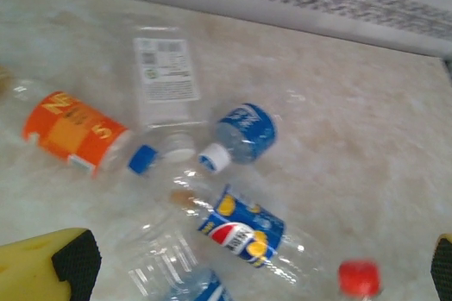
If the arm on the image's left takes whichever of the two is further left, which does it take, the white cap at column 214, row 158 or the orange-label bottle at column 72, row 130? Format: JSON
=> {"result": "the orange-label bottle"}
If the frame were rotated by one half-turn, where would the orange-label bottle at column 72, row 130 sit relative to the white cap at column 214, row 158, right or left? Format: JSON
=> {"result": "right"}
